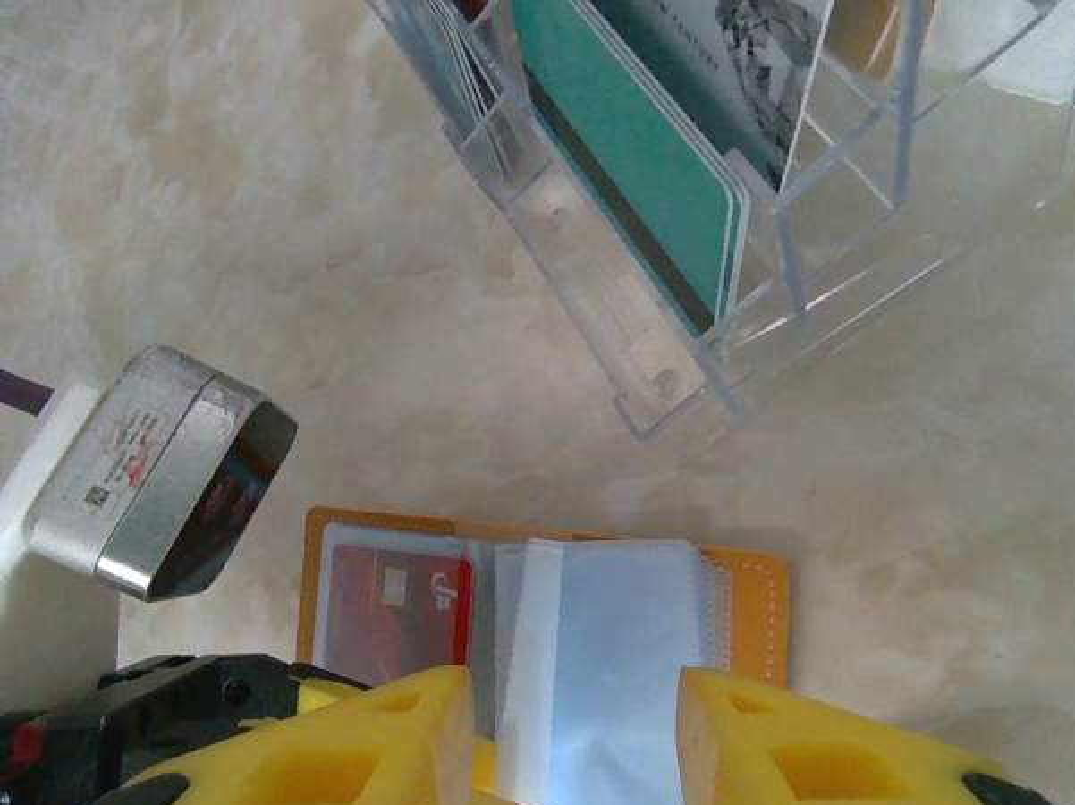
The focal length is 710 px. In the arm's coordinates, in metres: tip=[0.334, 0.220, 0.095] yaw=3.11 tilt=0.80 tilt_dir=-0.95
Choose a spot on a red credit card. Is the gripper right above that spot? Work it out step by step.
Red credit card: pixel (399, 603)
Going straight down, the gripper lands at: (762, 634)
Offset right in the picture ≈ -0.107 m
Offset up in the picture ≈ 0.004 m
Picture right, in the arm's axes = (cos(yaw), sin(yaw)) = (cos(3.11), sin(3.11)) = (-1.000, 0.032)
Picture up, in the arm's axes = (-sin(yaw), cos(yaw)) = (-0.032, -1.000)
Move = offset right * picture right + offset up * picture up = -0.107 * (-1.000, 0.032) + 0.004 * (-0.032, -1.000) = (0.107, -0.007) m
Goal = tip + move = (0.334, 0.220) + (0.107, -0.007) = (0.441, 0.213) m
Length of the move = sqrt(0.107^2 + (-0.007)^2) = 0.107 m
Lined up (within 0.02 m)? 0.107 >= 0.02, so no
